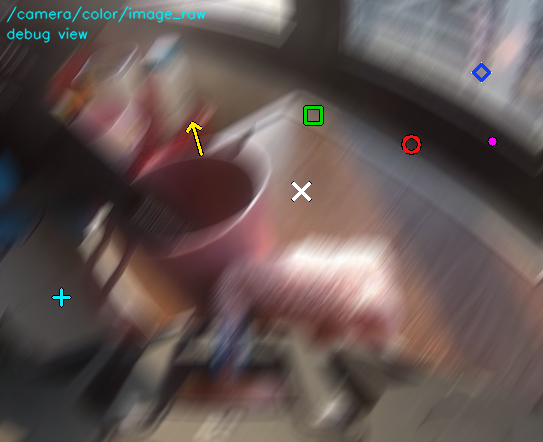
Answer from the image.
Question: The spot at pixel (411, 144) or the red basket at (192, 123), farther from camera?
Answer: The more distant is the red basket at (192, 123).

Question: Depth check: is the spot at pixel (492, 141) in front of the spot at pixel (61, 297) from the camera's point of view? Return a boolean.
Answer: true

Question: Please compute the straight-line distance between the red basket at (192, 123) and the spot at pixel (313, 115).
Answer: Straight line: 21.1 centimeters.

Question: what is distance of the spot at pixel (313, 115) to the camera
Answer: Roughly 35.8 centimeters.

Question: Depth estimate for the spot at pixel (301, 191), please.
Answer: Maybe 29.0 centimeters.

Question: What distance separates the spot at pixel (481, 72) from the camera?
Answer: The depth is 29.9 centimeters.

